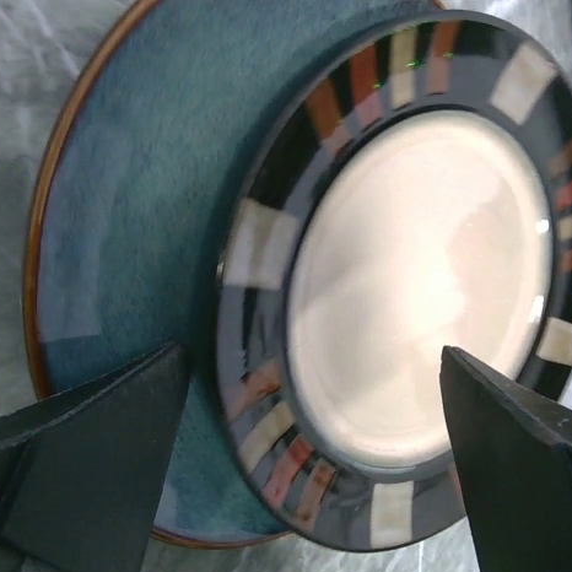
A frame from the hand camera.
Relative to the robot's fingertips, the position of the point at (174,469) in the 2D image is lower.
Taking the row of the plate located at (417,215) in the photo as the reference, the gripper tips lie below it.
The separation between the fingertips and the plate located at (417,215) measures 8.6 cm.
